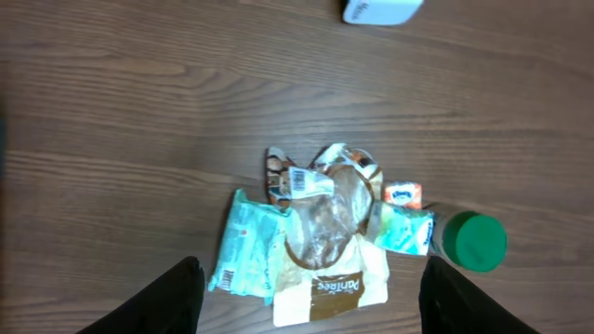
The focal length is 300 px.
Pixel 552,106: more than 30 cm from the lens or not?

yes

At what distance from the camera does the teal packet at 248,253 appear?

around 35.1 cm

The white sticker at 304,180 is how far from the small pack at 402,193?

around 13.1 cm

